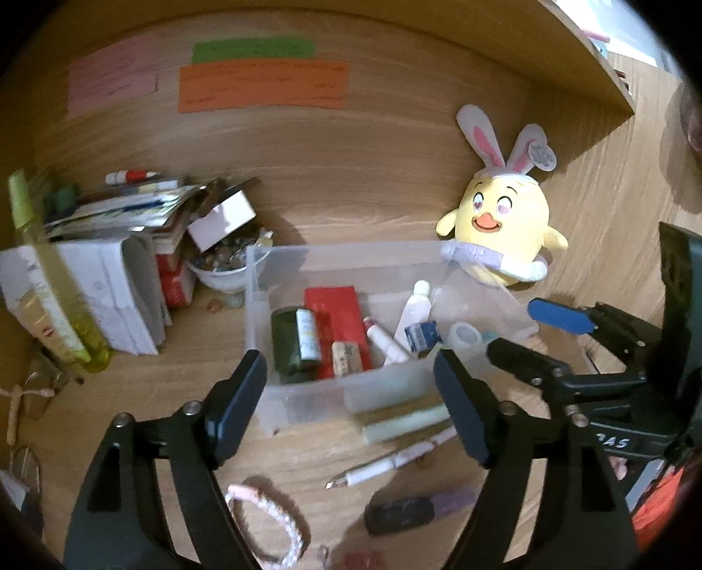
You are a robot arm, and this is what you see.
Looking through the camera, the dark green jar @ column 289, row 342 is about 8 inches away.
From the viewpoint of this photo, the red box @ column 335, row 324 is 10 inches away.
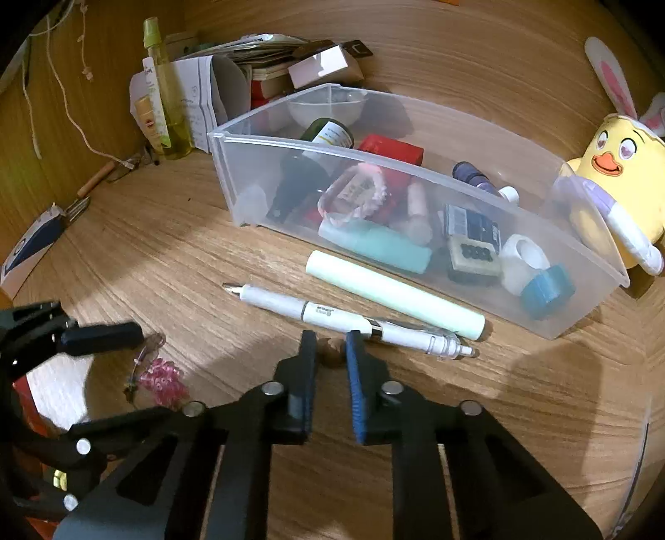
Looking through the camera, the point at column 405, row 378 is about 5 inches away.
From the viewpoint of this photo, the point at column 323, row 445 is 4 inches away.
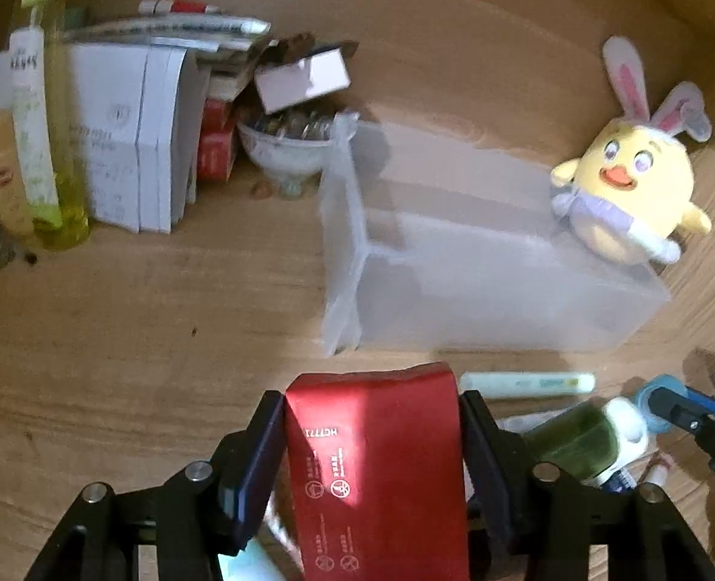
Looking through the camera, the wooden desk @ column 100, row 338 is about 7 inches away.
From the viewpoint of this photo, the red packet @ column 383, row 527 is 3 inches away.
